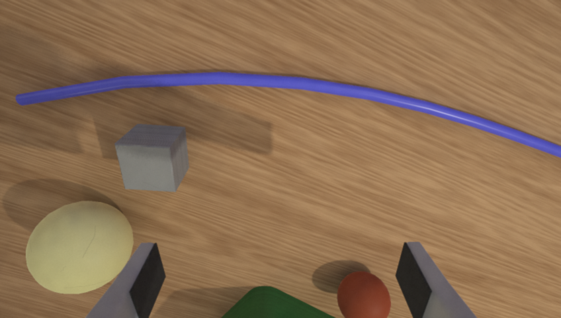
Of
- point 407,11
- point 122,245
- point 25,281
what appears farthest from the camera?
point 25,281

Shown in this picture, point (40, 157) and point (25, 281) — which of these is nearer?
point (40, 157)

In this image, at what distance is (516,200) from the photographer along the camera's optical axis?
203 millimetres

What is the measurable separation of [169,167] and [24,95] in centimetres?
9.3

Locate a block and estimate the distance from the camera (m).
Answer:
(153,157), 0.155 m

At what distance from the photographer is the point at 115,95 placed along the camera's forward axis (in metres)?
0.169

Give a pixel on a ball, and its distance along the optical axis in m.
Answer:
(363,296), 0.207 m

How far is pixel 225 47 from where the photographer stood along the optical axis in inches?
6.13

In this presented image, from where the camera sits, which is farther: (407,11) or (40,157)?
(40,157)

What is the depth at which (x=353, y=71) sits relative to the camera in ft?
0.530

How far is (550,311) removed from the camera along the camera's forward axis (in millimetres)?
262

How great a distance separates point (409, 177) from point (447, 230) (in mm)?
61

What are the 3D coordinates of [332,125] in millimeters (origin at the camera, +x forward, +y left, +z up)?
(177, -32, 20)

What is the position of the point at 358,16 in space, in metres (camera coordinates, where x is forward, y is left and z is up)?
(0.148, -0.040, 0.072)

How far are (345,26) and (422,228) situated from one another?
0.505ft

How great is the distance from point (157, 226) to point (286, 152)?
11.5 cm

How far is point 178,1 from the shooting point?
0.146 metres

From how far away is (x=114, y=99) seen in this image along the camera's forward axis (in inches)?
6.70

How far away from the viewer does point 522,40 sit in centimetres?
15.3
